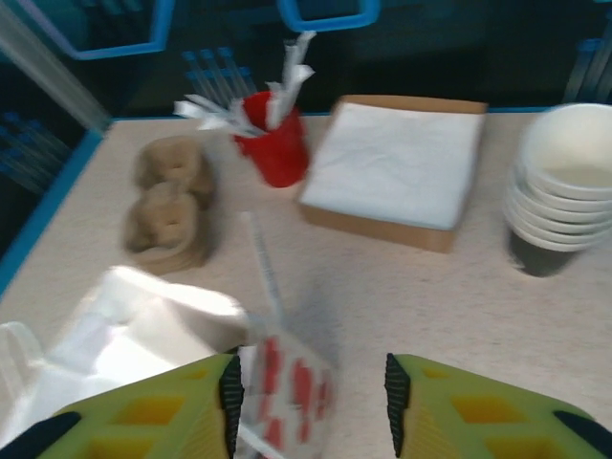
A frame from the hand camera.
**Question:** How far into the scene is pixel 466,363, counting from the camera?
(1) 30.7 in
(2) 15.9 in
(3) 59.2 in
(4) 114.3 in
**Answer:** (2) 15.9 in

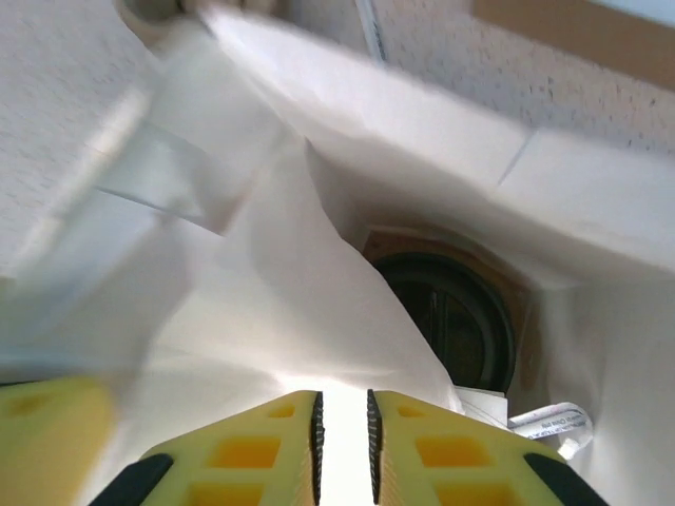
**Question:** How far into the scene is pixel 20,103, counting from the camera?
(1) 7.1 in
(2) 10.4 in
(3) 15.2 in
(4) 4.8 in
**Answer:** (3) 15.2 in

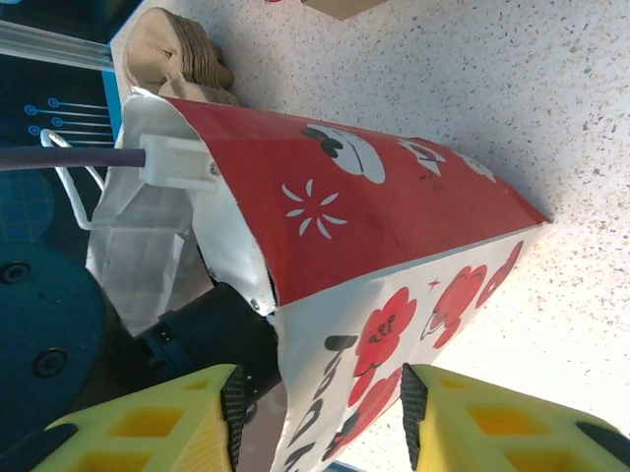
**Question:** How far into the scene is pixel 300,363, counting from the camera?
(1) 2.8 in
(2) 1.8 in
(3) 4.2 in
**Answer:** (3) 4.2 in

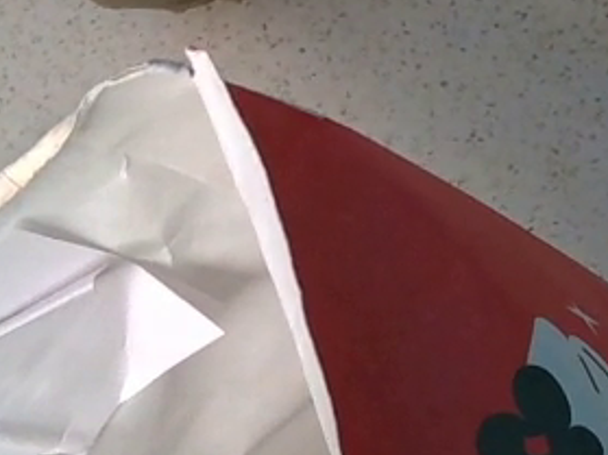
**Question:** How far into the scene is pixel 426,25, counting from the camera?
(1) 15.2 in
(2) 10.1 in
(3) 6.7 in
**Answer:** (1) 15.2 in

